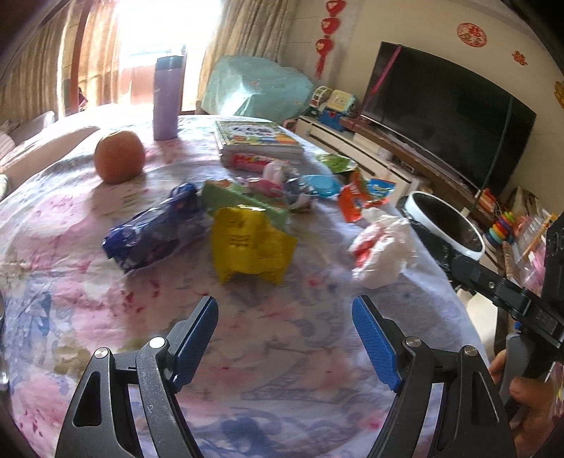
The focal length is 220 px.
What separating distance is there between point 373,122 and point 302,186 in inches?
57.67

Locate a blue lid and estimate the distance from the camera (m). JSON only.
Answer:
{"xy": [321, 185], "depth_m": 0.345}

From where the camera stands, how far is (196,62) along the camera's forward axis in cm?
158.4

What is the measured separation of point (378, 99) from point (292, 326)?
5.563 ft

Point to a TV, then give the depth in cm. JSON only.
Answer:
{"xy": [448, 113], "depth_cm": 91.5}

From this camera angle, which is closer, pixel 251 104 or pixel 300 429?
pixel 300 429

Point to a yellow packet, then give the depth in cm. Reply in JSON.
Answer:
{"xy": [252, 245], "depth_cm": 18.2}

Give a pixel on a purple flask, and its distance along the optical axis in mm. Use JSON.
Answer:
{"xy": [166, 99], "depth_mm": 380}

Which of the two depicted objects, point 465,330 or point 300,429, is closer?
point 300,429

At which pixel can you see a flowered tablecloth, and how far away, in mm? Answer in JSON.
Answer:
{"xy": [282, 370], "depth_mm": 163}

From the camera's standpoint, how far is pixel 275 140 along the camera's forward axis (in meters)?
0.444

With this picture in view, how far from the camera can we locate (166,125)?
0.423m

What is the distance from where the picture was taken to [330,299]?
0.222 metres

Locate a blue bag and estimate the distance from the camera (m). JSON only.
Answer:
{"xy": [155, 231], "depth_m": 0.178}

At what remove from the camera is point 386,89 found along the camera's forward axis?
1.194 m

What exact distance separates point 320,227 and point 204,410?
0.257 metres

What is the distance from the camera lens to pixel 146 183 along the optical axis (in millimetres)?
304

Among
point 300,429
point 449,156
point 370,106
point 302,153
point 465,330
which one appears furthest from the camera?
point 370,106

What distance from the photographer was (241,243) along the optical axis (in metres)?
0.182

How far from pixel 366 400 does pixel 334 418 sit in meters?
0.034

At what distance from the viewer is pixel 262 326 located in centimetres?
19.0

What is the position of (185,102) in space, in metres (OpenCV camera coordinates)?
(-1.066, -1.497, 1.868)

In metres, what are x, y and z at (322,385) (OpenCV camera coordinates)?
(0.032, 0.121, 0.157)
